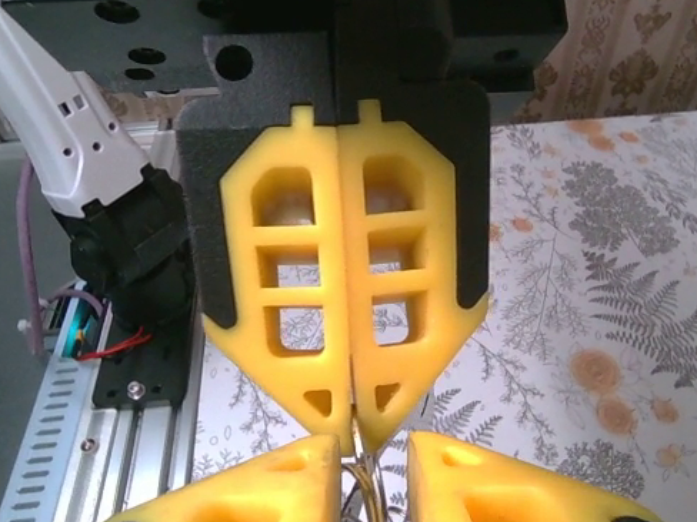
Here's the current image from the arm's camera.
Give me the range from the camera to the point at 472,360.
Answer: about 462 mm
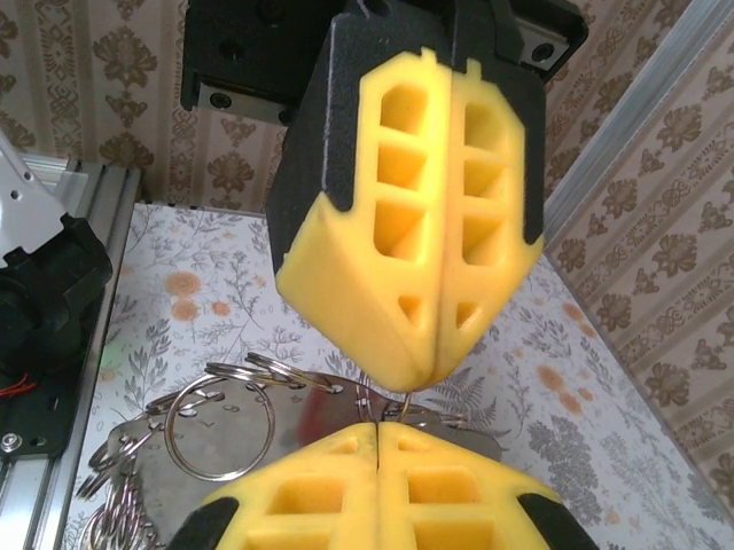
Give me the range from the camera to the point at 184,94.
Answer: about 124 mm
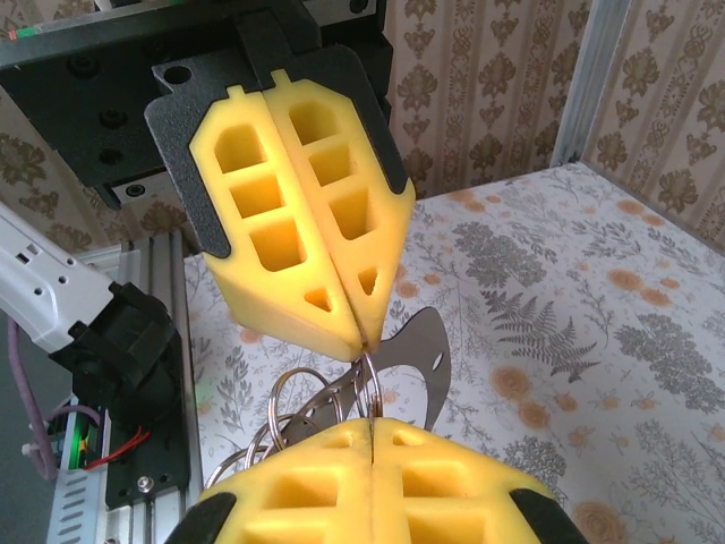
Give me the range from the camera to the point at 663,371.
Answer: about 471 mm
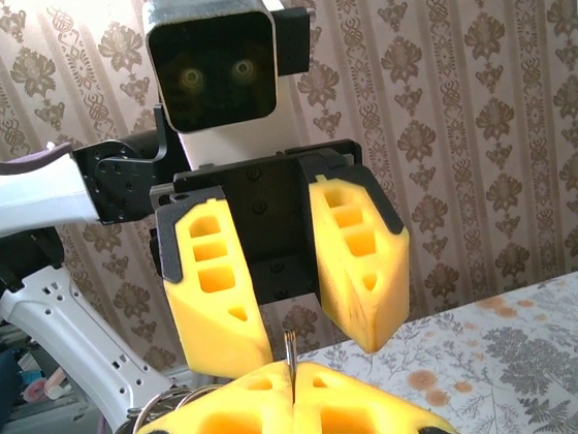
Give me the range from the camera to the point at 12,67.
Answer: about 615 mm
